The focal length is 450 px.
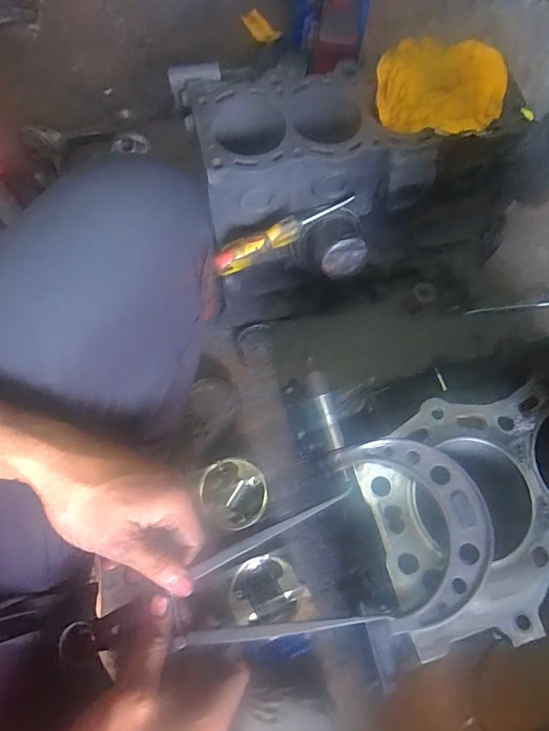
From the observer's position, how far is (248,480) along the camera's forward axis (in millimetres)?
594

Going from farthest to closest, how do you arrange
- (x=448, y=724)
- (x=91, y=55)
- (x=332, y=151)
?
(x=91, y=55)
(x=448, y=724)
(x=332, y=151)

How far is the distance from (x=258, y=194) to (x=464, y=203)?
30.1 cm

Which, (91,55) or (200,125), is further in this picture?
(91,55)

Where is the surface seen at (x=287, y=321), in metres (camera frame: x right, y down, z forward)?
(0.022, -0.073, 0.738)

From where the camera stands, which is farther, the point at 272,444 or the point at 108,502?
the point at 272,444

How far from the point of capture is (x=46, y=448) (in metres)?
0.273

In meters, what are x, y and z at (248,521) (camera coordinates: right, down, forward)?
(-0.034, 0.204, 0.582)

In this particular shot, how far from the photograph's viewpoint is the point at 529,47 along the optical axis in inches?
36.45

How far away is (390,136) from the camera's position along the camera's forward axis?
0.524 metres

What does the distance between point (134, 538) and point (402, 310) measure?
575 millimetres

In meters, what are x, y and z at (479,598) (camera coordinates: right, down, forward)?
(0.150, 0.170, 0.326)

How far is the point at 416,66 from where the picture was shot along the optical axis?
53.7 cm

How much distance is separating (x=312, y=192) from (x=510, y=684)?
699 mm

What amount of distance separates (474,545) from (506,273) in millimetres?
574

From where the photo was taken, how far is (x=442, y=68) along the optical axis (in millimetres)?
542

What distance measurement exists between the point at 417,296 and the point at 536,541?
445 mm

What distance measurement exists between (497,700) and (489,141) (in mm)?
714

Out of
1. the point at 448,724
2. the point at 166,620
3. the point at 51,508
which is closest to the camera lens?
the point at 51,508

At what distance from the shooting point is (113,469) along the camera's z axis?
0.286m

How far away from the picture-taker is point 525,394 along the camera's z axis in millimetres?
382

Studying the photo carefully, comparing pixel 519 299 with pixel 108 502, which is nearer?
pixel 108 502

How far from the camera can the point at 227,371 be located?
0.714 m
